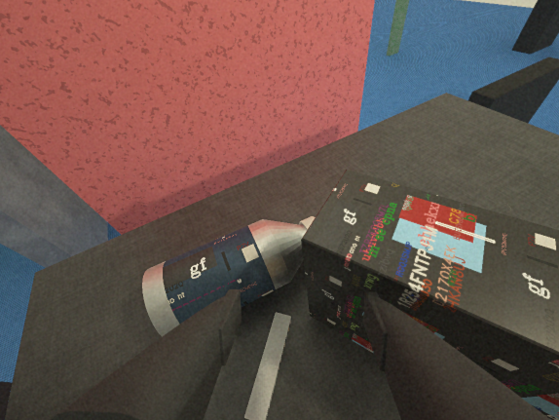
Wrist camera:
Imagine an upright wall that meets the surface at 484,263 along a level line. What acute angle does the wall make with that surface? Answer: 90 degrees.
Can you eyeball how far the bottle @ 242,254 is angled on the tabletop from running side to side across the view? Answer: 24 degrees.
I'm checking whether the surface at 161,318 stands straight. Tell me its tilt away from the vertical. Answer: 42 degrees.
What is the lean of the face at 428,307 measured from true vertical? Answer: 0 degrees.
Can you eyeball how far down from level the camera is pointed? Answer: 49 degrees.
